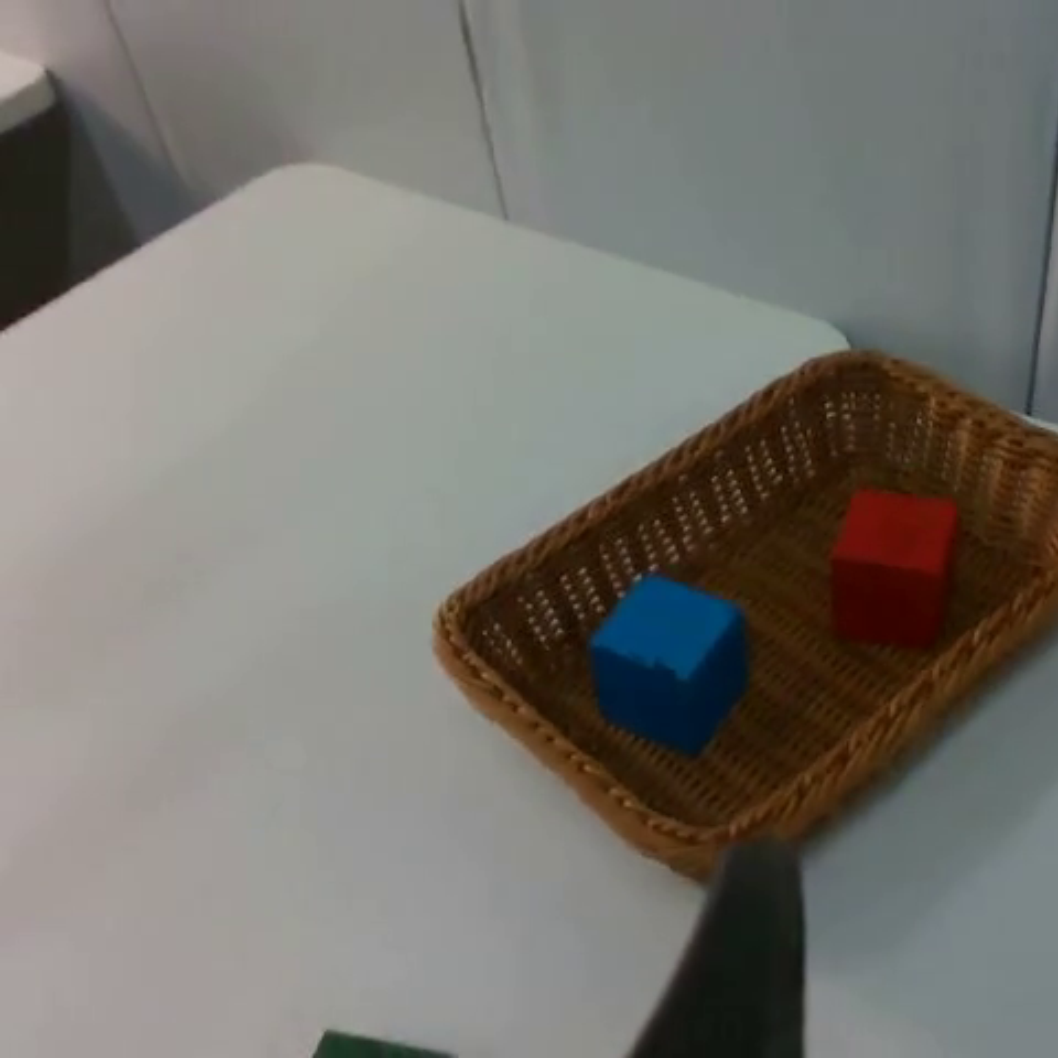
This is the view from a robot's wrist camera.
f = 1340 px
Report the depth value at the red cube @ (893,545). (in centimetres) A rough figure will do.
60 centimetres
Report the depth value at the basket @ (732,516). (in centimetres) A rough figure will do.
68 centimetres
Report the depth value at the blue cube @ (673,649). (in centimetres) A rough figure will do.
56 centimetres
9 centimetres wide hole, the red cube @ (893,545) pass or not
Yes
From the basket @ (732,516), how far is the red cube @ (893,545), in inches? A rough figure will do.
4 inches
